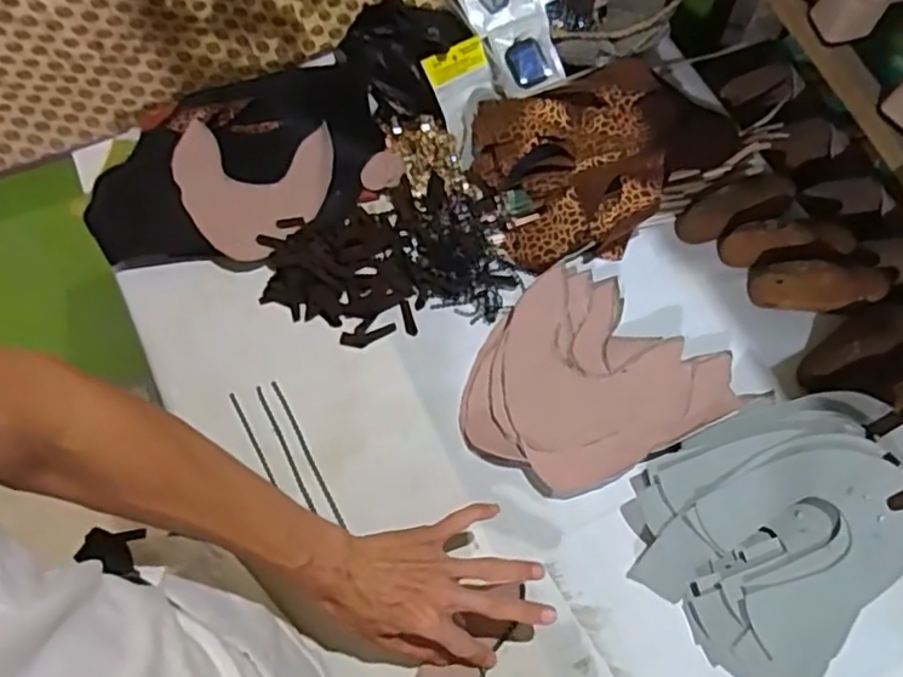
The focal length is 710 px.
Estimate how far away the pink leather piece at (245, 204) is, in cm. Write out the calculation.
Opposite edges: (170, 166), (333, 165)
Actual size ≈ 17.4 cm
Size in pixels = √((333 - 170)² + (166 - 165)²) = 163 px
Depth = focal length × actual size / size in pixels = 710 × 17.4 / 163 = 75.8 cm
